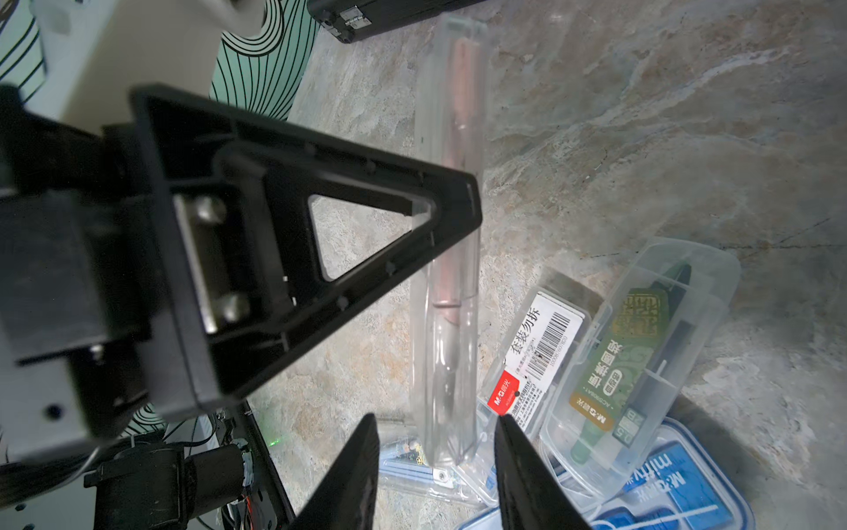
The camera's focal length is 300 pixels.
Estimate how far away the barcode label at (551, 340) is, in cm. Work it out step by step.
Real size ≈ 3.9 cm
Endpoints: (535, 375), (563, 316)
Apparent size = √((563 − 535)² + (375 − 316)²) = 65 px
Depth = focal length × real size / apparent size = 300 × 3.9 / 65 = 18.0 cm
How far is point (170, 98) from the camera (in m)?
0.060
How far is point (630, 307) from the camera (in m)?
0.163
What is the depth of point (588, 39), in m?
0.216
